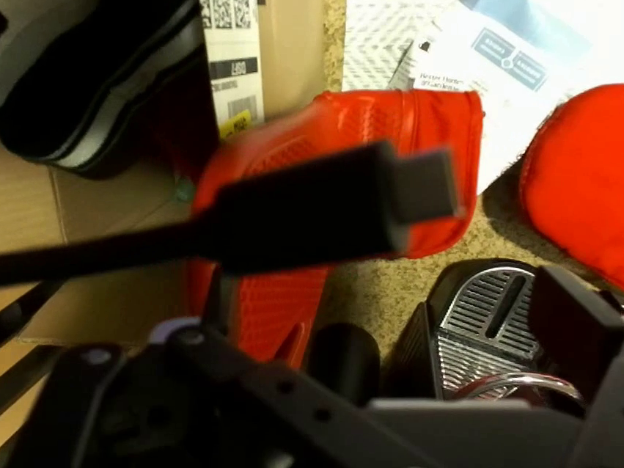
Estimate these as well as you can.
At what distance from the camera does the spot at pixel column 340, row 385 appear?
roughly 48.4 cm
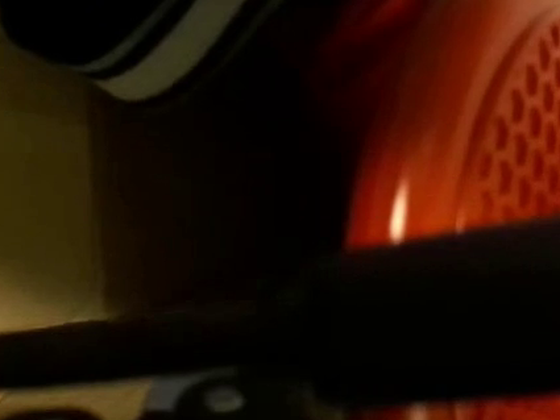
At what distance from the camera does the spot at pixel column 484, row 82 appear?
roughly 15.3 cm
